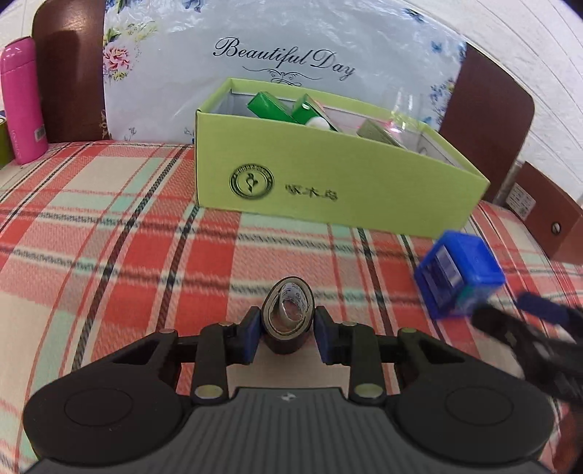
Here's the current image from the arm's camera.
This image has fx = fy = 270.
How far back from the lens is point x=479, y=317, in cm?
Answer: 13.1 centimeters
What is the depth value of the plaid cloth at pixel x=109, y=226, in cm?
Answer: 19.3 centimeters
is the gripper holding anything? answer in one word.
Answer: yes
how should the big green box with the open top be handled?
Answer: keep it upright and level so the things inside don't spill out.
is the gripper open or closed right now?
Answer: mostly closed, around something small
